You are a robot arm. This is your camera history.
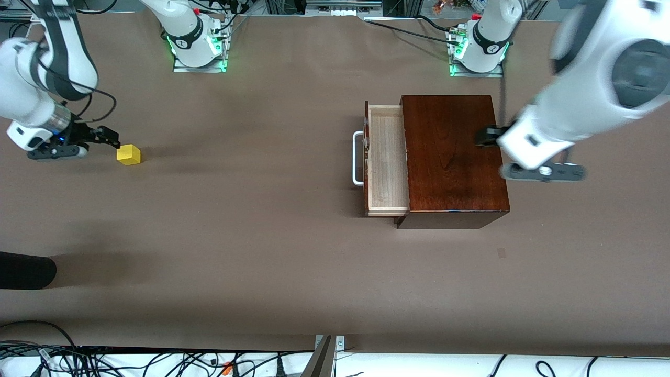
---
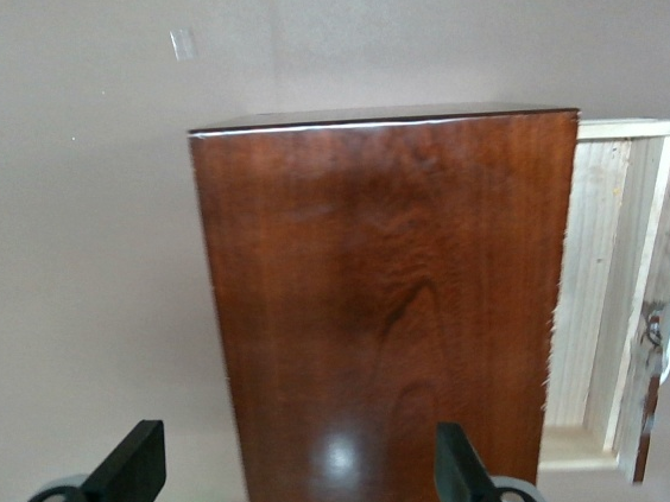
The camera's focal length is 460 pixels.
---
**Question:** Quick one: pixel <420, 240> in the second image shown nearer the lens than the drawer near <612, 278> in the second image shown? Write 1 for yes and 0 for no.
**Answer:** 1

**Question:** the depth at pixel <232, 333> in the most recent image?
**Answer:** Approx. 352 mm.

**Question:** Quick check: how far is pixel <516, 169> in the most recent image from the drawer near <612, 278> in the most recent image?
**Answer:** Approx. 193 mm.

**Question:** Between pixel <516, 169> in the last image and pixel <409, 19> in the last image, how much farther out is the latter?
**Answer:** Approx. 161 mm.

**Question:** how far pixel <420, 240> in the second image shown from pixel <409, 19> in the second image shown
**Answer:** Approx. 270 mm.

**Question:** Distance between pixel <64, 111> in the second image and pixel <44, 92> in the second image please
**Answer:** Approx. 26 mm.

